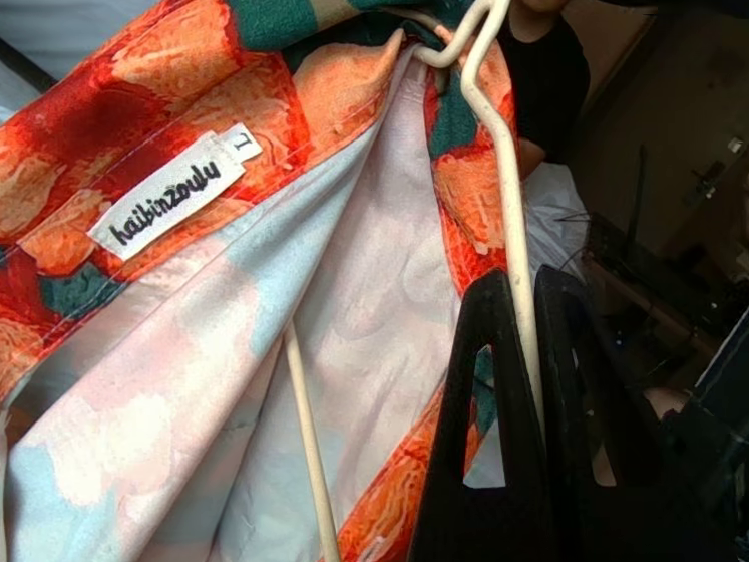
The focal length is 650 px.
object width the white neck label: 1.5 centimetres
the white neck label z distance from camera: 18.2 centimetres
